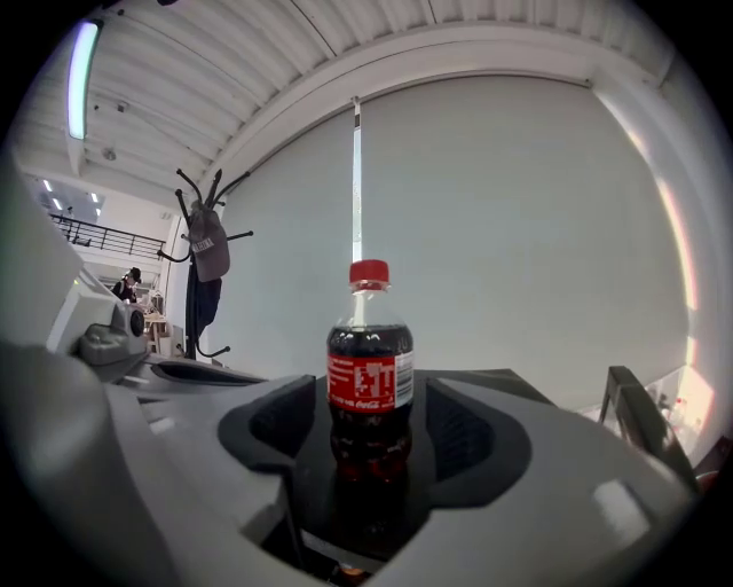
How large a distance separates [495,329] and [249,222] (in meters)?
1.622

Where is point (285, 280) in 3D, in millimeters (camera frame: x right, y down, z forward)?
(-432, -69, 872)

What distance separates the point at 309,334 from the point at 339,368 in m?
0.733

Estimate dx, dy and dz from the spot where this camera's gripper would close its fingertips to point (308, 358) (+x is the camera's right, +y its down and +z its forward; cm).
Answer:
(-26.4, 25.2, 65.3)

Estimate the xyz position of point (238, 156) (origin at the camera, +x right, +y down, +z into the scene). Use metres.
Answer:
(-1.279, -1.369, 1.221)

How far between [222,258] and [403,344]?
61.4 cm

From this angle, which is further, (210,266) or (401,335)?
(210,266)

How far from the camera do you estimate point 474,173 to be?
0.527m

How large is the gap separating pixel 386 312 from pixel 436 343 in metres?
0.511

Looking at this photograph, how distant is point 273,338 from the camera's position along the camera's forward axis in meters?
0.875

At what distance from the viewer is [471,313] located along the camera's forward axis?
0.507 metres

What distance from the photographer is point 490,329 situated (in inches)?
18.74

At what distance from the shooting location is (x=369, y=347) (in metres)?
0.091

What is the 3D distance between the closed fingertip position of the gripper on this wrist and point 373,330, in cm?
3.5

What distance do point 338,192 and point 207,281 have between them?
0.697 metres

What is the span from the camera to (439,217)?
578 millimetres

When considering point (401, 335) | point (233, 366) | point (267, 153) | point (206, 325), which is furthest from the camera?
point (267, 153)

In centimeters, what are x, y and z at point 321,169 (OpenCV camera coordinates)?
(-26.7, -73.1, 87.4)

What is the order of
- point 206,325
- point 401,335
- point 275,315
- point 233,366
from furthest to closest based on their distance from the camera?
point 233,366
point 275,315
point 206,325
point 401,335

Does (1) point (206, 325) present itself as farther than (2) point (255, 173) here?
No

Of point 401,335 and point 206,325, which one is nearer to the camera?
point 401,335

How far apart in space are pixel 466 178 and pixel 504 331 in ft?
1.884

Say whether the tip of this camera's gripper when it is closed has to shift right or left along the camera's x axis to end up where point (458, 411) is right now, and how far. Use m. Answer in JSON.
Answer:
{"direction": "right", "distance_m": 0.043}

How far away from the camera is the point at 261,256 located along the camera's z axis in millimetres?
998

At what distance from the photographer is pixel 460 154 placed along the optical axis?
21.72 inches

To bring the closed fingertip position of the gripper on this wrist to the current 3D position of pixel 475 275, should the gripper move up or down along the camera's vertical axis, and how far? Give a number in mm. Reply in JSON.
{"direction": "up", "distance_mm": 110}

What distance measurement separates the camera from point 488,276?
1.619 ft
